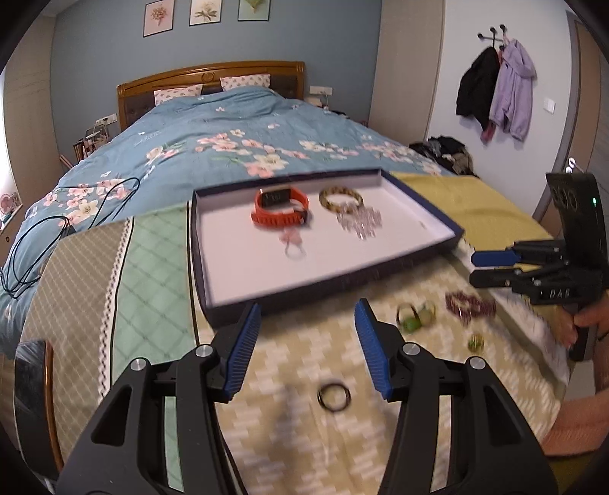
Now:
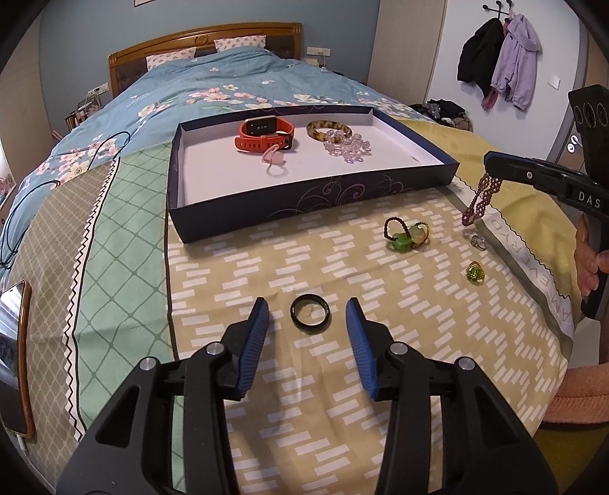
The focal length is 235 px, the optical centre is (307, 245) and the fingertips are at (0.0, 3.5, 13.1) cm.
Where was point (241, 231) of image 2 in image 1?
[267, 318]
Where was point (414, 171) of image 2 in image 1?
[422, 251]
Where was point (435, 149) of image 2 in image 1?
[441, 215]
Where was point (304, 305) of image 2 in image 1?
[329, 392]
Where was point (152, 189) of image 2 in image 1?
[172, 263]
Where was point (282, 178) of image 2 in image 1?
[300, 263]
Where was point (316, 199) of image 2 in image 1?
[334, 288]
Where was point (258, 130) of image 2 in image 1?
[272, 200]
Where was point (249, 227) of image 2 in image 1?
[274, 315]
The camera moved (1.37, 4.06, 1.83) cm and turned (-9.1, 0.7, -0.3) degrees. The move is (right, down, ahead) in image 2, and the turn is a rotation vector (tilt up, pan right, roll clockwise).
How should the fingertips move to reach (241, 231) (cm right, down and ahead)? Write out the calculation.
Same point in image 1: (267, 318)
Lens distortion: too large to triangulate
Depth by eye ≈ 16.6 cm
Right of the camera = (x - centre x) * depth / focal length = (241 - 307) * 16.6 / 235 = -4.7 cm
Down from the camera = (y - centre y) * depth / focal length = (231 - 245) * 16.6 / 235 = -1.0 cm
From the fingertips = (right, down, depth) - fingertips = (-4.7, -1.0, 16.6) - (0.0, 3.5, 13.1) = (-4.7, -4.5, 3.5) cm
Between the fingers? no
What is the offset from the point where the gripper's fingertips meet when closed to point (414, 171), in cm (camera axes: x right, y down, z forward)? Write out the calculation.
Same point in image 1: (422, 251)
Lens distortion: too large to triangulate
Depth by eye ≈ 19.9 cm
Right of the camera ≈ 10.2 cm
Down from the camera ≈ -7.0 cm
From the fingertips = (right, down, depth) - fingertips = (10.2, -7.0, 19.9) - (0.0, 3.5, 13.1) = (10.2, -10.5, 6.8) cm
Between the fingers? no
